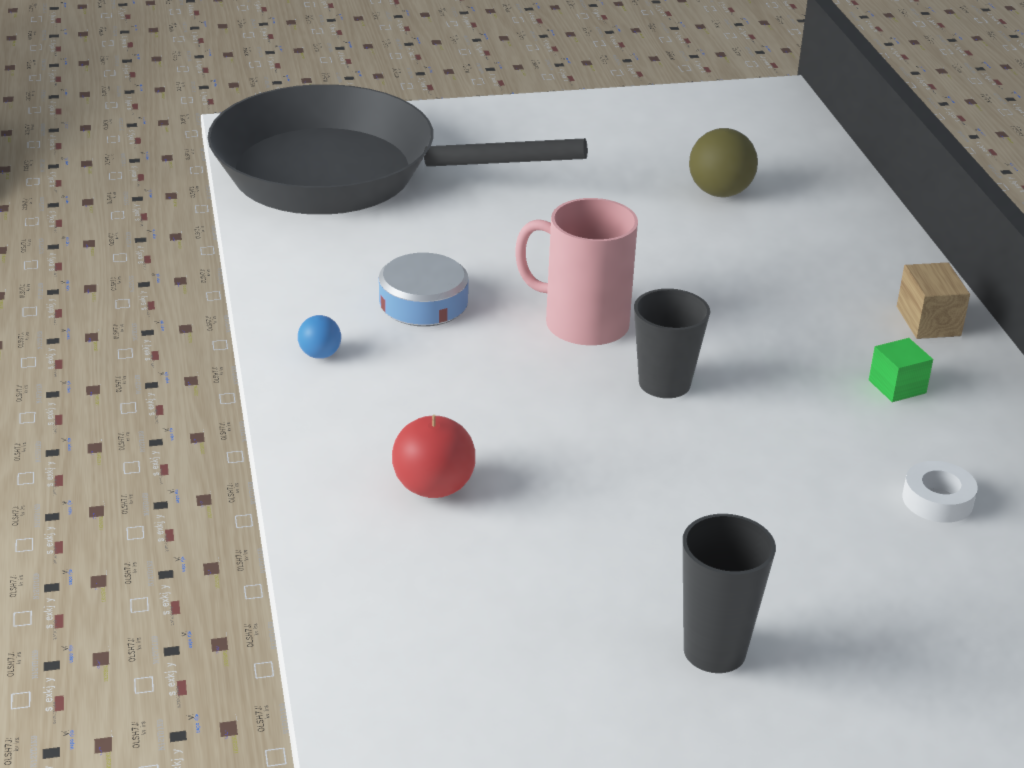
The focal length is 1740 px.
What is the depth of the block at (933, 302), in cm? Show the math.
Physical span ≈ 7.2 cm
Opposite edges: (931, 263), (935, 337)
Span in pixels = sqrt((935 - 931)^2 + (337 - 263)^2) = 74 px
Depth = focal length * physical span / span in pixels = 1740 * 7.2 / 74 = 169.3 cm
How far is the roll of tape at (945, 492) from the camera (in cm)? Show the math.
Physical span ≈ 5.6 cm
Opposite edges: (904, 484), (974, 498)
Span in pixels = sqrt((974 - 904)^2 + (498 - 484)^2) = 71 px
Depth = focal length * physical span / span in pixels = 1740 * 5.6 / 71 = 137.2 cm
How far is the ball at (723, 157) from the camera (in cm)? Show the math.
Physical span ≈ 7.1 cm
Opposite edges: (723, 128), (723, 196)
Span in pixels = 196 - 128 = 68 px
Depth = focal length * physical span / span in pixels = 1740 * 7.1 / 68 = 181.7 cm
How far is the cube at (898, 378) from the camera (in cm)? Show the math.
Physical span ≈ 6.0 cm
Opposite edges: (895, 401), (906, 338)
Span in pixels = sqrt((906 - 895)^2 + (401 - 338)^2) = 64 px
Depth = focal length * physical span / span in pixels = 1740 * 6.0 / 64 = 163.1 cm
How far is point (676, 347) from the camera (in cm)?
151.7
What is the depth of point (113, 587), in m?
2.652
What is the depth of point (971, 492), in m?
1.429
